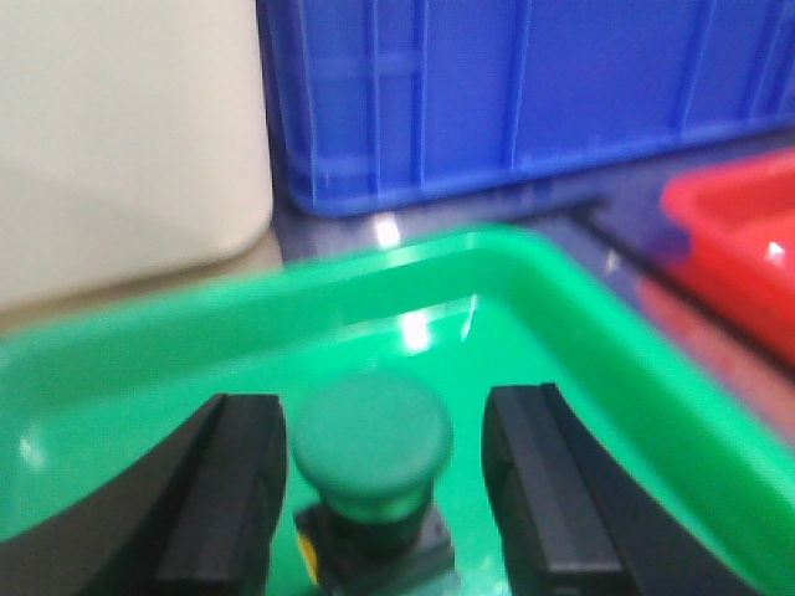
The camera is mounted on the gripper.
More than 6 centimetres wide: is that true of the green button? no
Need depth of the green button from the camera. Approximately 14.3 centimetres.
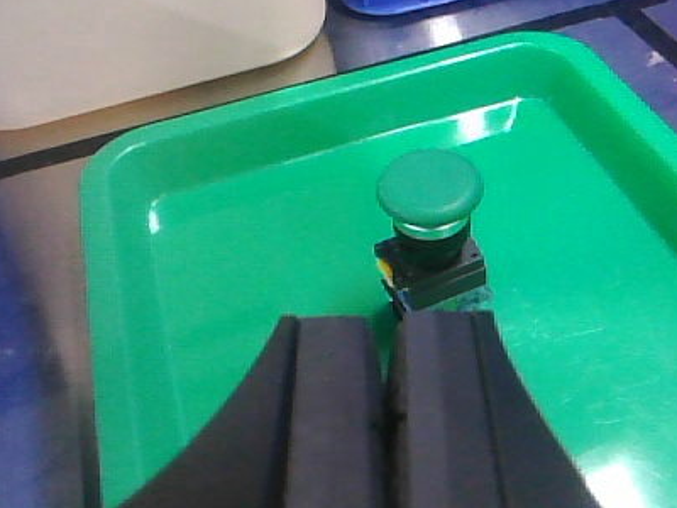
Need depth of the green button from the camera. Approximately 29.6 centimetres.
